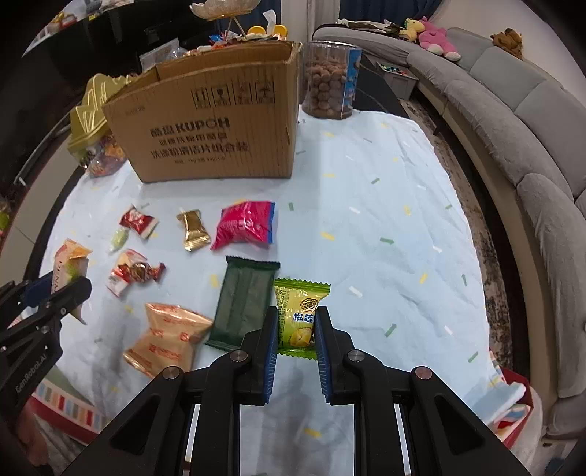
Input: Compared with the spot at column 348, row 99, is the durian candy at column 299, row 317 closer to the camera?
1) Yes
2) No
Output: 1) Yes
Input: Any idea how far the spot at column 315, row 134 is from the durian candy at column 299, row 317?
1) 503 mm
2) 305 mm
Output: 2) 305 mm
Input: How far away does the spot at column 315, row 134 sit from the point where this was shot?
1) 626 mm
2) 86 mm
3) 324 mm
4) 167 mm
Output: 3) 324 mm
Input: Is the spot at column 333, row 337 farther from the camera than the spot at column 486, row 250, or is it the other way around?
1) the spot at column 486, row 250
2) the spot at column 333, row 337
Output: 1) the spot at column 486, row 250
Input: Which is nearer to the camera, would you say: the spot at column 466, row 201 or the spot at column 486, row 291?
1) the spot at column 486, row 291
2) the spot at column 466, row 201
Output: 1) the spot at column 486, row 291
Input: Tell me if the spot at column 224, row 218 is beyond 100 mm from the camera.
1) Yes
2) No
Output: 1) Yes
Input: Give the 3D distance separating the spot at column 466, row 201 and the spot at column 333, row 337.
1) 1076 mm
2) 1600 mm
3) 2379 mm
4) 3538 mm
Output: 1) 1076 mm
